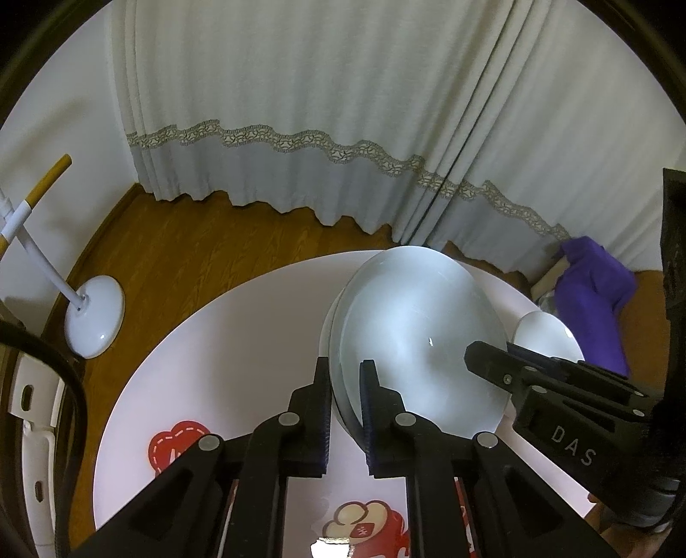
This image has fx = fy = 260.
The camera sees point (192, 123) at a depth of 79.5 centimetres.
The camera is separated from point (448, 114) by 63.8 centimetres.
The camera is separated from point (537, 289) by 108.6 centimetres.
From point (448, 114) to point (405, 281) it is 80.8 centimetres.
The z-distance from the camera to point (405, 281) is 15.1 centimetres.
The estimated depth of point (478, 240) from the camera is 112.2 centimetres.
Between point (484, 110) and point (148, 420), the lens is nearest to point (148, 420).
